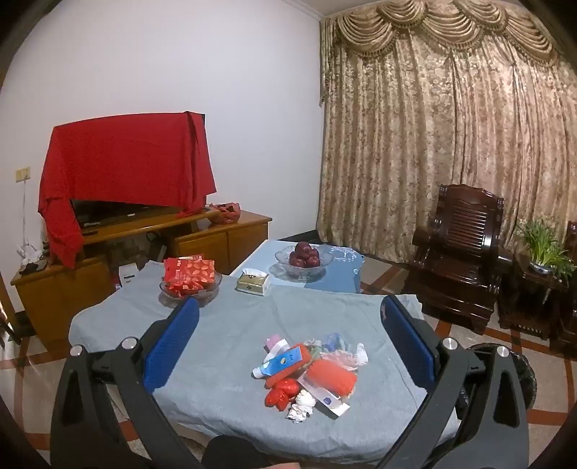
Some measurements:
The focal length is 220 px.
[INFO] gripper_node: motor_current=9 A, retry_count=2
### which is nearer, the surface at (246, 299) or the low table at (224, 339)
the low table at (224, 339)

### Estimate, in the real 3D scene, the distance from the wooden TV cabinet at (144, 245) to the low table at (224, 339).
about 1.25 m

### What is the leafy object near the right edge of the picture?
It is a green potted plant.

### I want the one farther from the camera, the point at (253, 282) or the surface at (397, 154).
the surface at (397, 154)

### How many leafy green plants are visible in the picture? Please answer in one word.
One

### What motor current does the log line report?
The log line reports a motor current of 9 A.

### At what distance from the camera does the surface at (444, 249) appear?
about 1.66 m

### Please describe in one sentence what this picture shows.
The picture shows a living room in which a table covered with a pale cloth holds assorted items, with a red cloth draped over something on wooden furniture to the left, dark wooden chairs and patterned curtains to the right, and black gripper fingers in the foreground.

